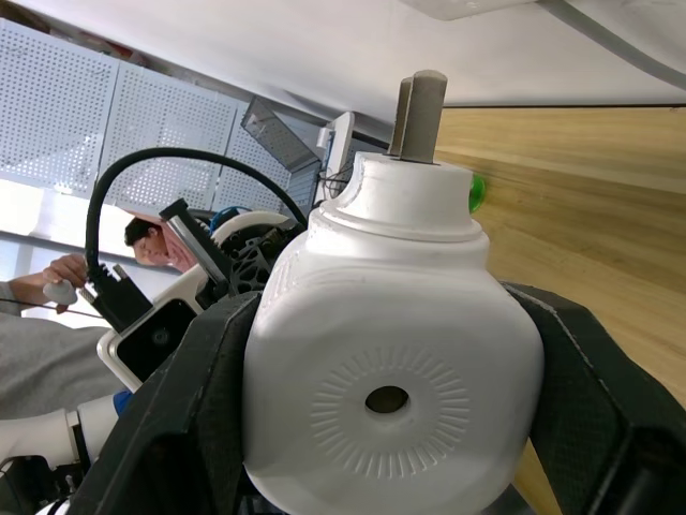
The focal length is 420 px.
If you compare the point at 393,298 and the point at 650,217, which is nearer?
the point at 393,298

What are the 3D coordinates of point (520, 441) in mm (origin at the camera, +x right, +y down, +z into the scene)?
(35, 37, 81)

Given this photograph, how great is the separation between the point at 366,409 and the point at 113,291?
0.16 metres

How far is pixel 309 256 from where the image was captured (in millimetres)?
84

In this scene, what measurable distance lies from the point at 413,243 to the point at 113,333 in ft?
0.58

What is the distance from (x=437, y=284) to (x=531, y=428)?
0.124 ft

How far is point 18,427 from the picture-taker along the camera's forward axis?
0.32 metres

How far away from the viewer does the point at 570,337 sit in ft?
0.23

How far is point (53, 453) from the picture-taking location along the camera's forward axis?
1.014 ft

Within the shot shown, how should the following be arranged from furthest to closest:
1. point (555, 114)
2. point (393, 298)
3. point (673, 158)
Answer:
point (555, 114)
point (673, 158)
point (393, 298)

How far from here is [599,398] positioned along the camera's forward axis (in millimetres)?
62

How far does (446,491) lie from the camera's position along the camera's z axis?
0.271 feet

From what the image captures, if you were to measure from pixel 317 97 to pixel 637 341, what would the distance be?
0.90 metres

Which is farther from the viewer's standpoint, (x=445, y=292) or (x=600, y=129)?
(x=600, y=129)

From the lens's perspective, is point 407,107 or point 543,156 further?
point 543,156

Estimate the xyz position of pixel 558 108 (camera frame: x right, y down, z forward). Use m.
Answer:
(0.194, -0.132, 0.374)

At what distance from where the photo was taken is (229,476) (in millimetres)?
72

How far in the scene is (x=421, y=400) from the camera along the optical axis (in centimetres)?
7.8

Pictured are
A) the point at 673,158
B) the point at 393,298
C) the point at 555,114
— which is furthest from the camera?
the point at 555,114

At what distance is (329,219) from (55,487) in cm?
34.8

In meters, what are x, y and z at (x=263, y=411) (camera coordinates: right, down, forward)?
(-0.015, 0.029, 0.076)

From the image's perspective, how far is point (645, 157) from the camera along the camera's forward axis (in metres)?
0.29
